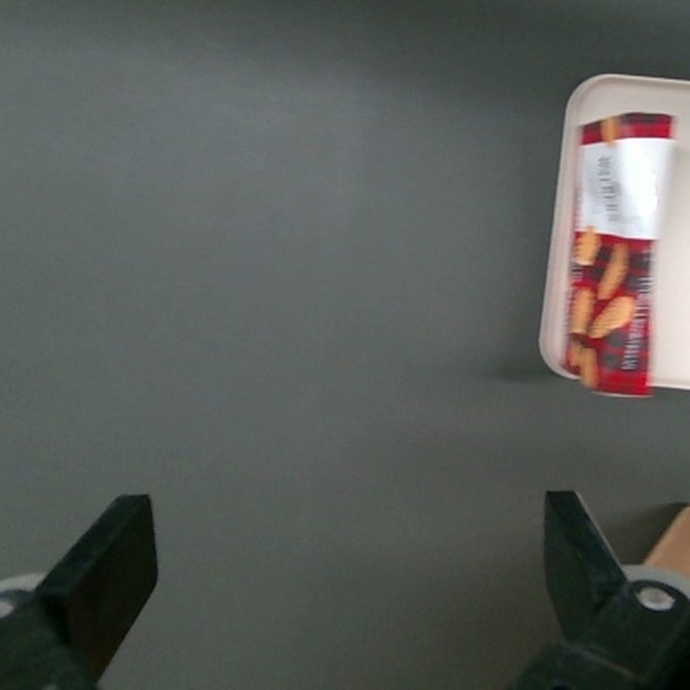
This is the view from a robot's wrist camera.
What's the lateral misalignment of the red cookie box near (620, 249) relative to the jaws? Round it. Right: 19cm.
